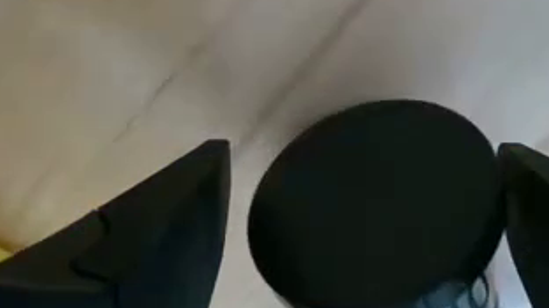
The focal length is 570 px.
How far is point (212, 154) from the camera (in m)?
0.10
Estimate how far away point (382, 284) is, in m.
0.09
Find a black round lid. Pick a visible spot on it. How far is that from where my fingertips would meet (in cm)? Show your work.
Where the fingertips would meet: at (366, 167), depth ≈ 10.9 cm
Black round lid: at (373, 220), depth ≈ 9.7 cm
Forward = object depth − fingertip depth = 9.7 − 10.9 = -1.2 cm
Right of the fingertips ≈ 0.0 cm
Down from the fingertips ≈ 0.7 cm
Distance = √(forward² + right² + down²) = √((-1.2)² + 0.0² + 0.7²) = 1.4 cm
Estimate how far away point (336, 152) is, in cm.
11.0
